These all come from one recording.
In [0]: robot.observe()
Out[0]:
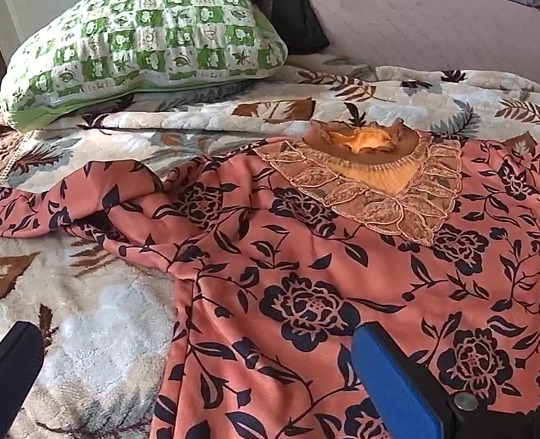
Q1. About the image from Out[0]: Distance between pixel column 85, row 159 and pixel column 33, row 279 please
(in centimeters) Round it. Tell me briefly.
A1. roughly 23 cm

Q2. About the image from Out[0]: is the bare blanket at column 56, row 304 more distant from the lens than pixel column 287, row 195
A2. No

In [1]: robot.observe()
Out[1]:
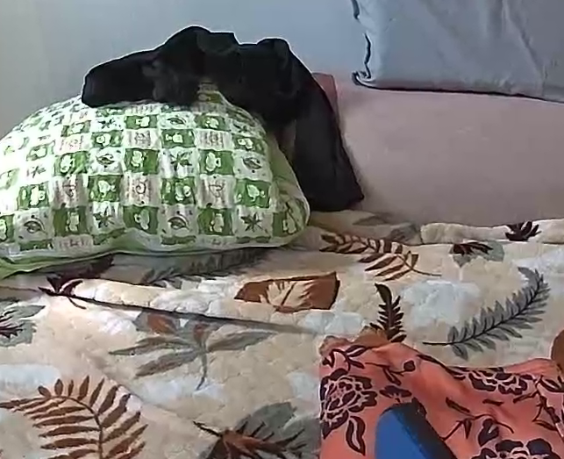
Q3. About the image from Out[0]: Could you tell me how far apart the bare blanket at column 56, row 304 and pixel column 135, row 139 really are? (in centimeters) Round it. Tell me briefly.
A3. It's about 29 cm.

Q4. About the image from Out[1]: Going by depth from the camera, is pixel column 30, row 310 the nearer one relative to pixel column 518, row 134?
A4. Yes

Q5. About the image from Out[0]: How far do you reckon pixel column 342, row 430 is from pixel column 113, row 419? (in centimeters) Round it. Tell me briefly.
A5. roughly 16 cm

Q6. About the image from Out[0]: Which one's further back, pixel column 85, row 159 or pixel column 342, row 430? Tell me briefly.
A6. The more distant is pixel column 85, row 159.

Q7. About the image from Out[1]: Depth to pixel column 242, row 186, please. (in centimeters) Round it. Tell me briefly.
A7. Roughly 68 cm from the viewpoint.

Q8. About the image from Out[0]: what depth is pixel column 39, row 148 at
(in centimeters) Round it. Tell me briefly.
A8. 51 cm, roughly.

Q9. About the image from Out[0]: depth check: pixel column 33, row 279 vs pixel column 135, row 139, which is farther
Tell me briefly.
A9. That's pixel column 135, row 139.

